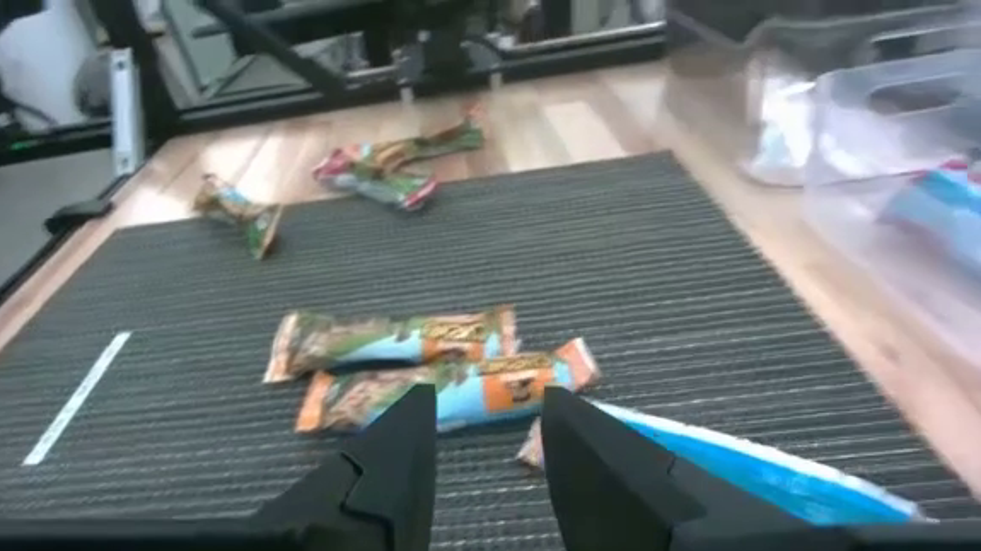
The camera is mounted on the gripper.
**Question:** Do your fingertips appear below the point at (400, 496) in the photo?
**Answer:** No

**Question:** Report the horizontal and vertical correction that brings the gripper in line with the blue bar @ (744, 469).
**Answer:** Right 9.5cm, then down 6.3cm

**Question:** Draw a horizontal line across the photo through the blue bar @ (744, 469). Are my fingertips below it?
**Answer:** No

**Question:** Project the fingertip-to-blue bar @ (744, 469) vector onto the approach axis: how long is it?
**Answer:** 6.4cm

